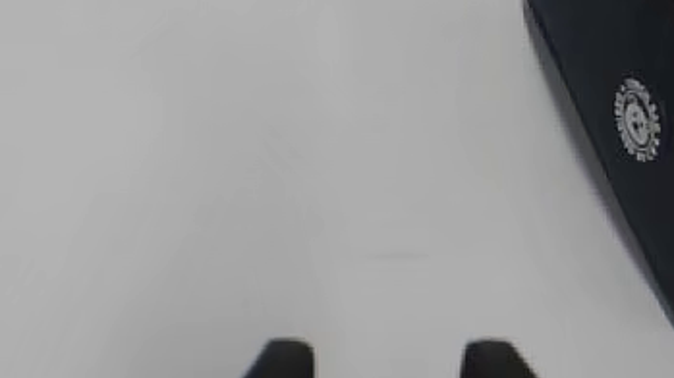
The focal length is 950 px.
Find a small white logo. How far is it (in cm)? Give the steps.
Position in the image: (640, 124)
Edges: (627, 78), (648, 160)
Span in the image = √((648 − 627)² + (160 − 78)²) = 85 px
Physical span ≈ 3.5 cm
Depth = focal length × physical span / span in the image = 950 × 3.5 / 85 = 39.1 cm
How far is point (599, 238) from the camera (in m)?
0.411
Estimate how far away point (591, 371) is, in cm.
36.8
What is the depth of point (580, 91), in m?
0.442
